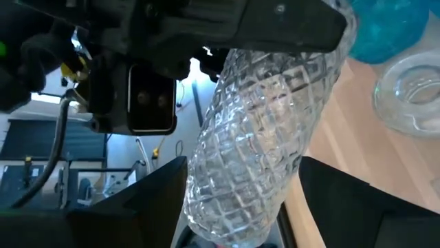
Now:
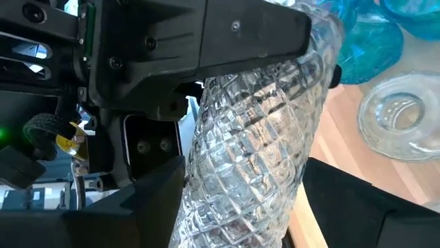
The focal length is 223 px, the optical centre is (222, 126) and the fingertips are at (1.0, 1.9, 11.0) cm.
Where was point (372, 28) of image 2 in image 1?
[397, 2]
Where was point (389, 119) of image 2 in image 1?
[407, 93]
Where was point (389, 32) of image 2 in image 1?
[416, 6]
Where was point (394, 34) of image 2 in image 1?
[421, 8]
